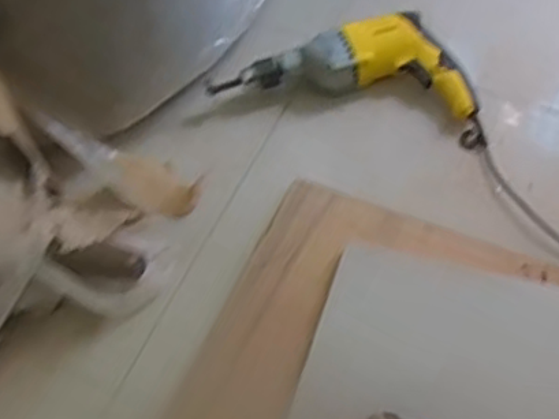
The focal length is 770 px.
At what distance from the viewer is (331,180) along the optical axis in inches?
40.56

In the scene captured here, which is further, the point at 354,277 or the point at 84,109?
the point at 84,109

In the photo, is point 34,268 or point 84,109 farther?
point 84,109

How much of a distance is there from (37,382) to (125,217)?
23.3 centimetres

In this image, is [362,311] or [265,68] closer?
[362,311]

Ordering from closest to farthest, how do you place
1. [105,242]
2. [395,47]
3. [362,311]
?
[362,311] → [105,242] → [395,47]

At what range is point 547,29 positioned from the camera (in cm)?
167.1

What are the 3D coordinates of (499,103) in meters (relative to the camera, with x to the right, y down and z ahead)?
(0.307, -0.148, 1.052)

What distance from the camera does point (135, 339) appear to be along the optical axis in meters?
1.038

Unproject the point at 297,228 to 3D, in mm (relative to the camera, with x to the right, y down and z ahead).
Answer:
(25, 25, 986)

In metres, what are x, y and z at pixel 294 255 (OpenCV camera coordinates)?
(0.021, 0.059, 0.971)

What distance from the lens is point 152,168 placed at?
3.574 ft

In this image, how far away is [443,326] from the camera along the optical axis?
0.859 metres

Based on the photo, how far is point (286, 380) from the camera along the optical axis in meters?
0.903

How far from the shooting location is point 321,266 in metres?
0.968

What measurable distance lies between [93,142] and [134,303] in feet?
0.715

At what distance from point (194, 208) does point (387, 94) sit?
1.013 feet

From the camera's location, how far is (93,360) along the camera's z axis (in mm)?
1023

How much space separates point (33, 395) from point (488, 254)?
59.0 centimetres

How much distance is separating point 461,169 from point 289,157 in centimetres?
23.2

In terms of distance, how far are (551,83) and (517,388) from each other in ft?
3.730

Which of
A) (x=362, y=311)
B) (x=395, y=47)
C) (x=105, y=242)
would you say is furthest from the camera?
(x=395, y=47)

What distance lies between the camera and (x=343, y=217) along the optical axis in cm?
99.3
